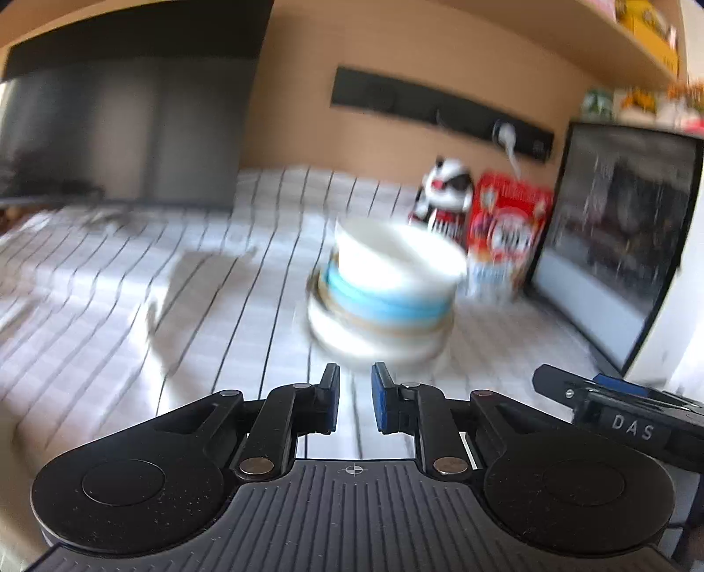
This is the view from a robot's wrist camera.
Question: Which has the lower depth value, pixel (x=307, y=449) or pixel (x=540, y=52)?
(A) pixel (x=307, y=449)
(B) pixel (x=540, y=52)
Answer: A

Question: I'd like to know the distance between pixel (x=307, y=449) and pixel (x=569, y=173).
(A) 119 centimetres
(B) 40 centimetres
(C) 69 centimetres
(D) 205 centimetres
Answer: C

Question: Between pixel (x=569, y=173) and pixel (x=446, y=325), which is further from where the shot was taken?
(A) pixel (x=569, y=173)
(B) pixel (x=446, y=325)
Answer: A

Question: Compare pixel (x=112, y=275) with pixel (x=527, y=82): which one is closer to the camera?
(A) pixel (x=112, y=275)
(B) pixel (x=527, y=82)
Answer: A

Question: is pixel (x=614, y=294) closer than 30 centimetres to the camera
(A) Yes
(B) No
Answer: B

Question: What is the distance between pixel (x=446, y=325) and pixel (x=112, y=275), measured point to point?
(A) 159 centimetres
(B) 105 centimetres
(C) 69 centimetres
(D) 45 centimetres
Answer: D

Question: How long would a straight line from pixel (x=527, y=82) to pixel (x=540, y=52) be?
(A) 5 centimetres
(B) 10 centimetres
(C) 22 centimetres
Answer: B

